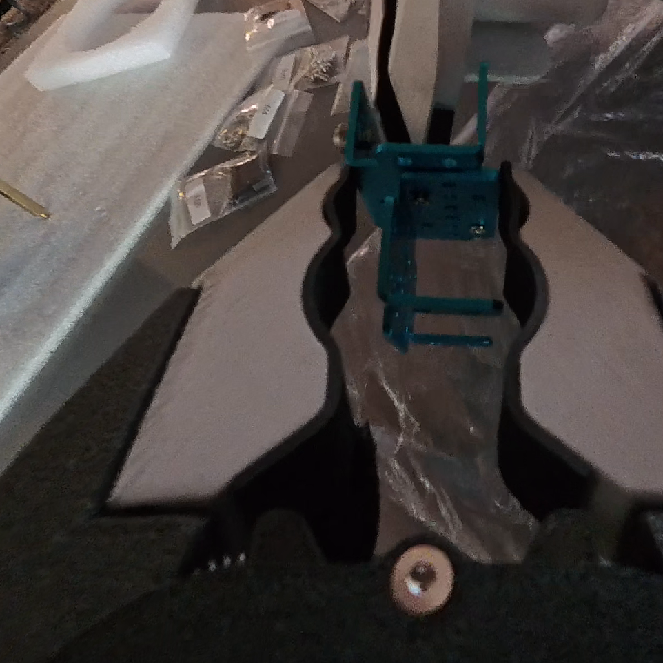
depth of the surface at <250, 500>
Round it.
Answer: About 7 centimeters from the camera.
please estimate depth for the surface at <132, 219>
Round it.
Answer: Roughly 31 centimeters.
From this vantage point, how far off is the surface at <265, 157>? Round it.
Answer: Estimated at 29 centimeters.
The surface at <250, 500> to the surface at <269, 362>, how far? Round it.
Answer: My estimate is 2 centimeters.
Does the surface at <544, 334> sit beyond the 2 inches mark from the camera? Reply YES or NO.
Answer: YES
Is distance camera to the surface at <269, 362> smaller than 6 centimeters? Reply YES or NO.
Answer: NO
